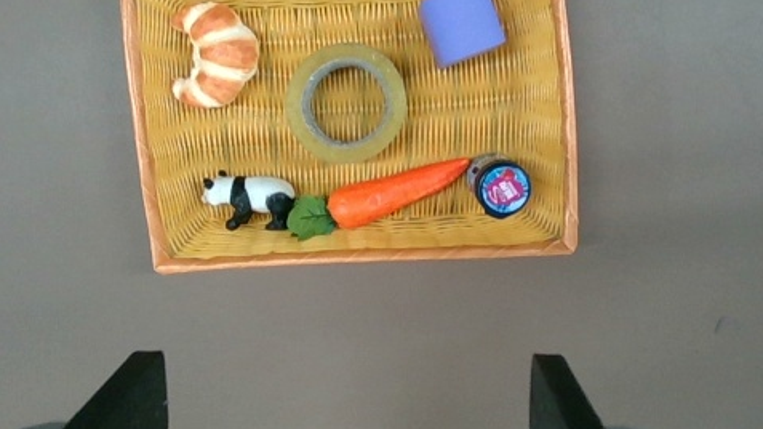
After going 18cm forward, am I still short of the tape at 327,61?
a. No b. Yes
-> b
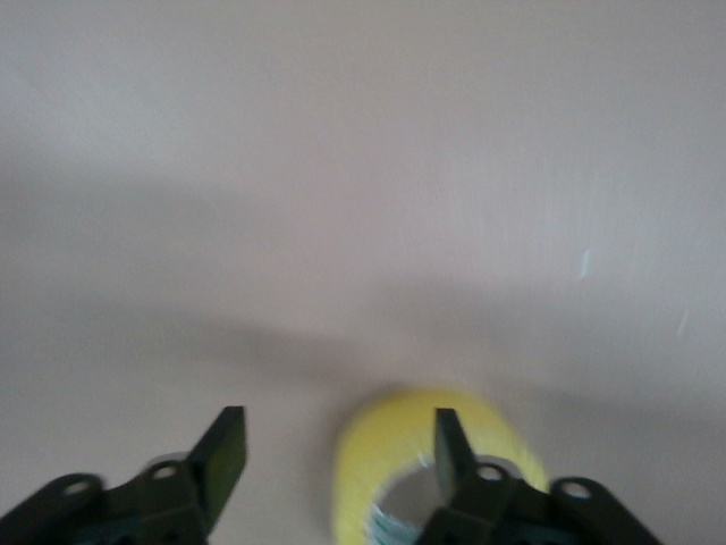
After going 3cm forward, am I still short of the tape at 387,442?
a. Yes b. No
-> a
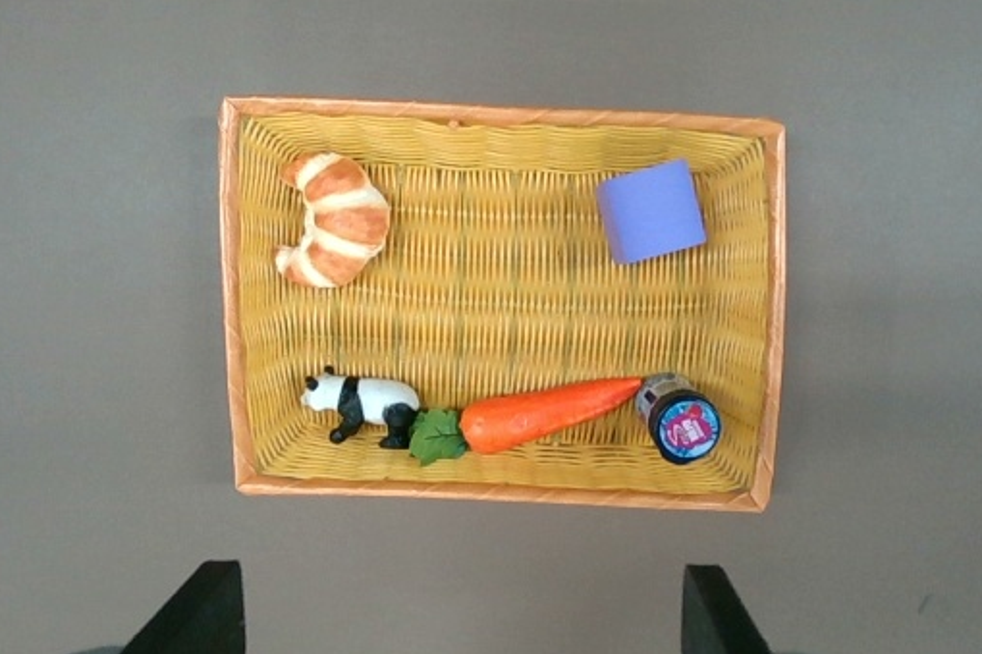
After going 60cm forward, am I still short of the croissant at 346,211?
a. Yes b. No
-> b
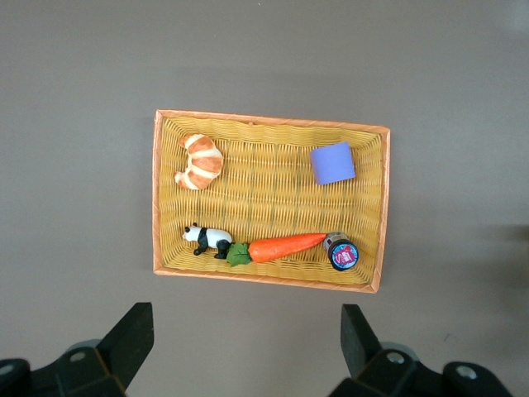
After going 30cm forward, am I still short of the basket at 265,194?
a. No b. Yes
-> b
